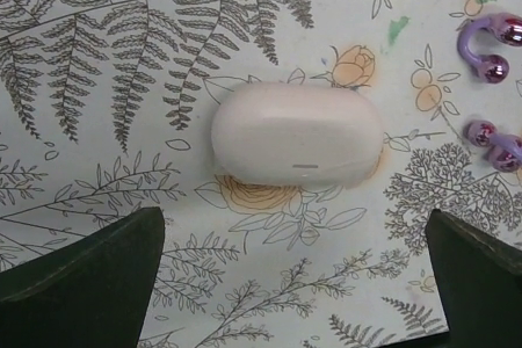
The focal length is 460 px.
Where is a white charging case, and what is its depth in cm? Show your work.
Pixel: (278, 133)
Edges: (211, 134), (383, 134)
Size in pixels = 383 − 211 = 172 px
Physical size ≈ 6.7 cm
Depth = focal length × physical size / size in pixels = 460 × 6.7 / 172 = 17.9 cm
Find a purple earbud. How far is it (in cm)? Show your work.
Pixel: (508, 156)
Edges: (475, 121), (520, 166)
Size in pixels = √((520 − 475)² + (166 − 121)²) = 64 px
Physical size ≈ 2.8 cm
Depth = focal length × physical size / size in pixels = 460 × 2.8 / 64 = 20.1 cm
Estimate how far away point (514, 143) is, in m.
0.21
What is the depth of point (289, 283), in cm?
21.9
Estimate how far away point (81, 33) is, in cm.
15.6
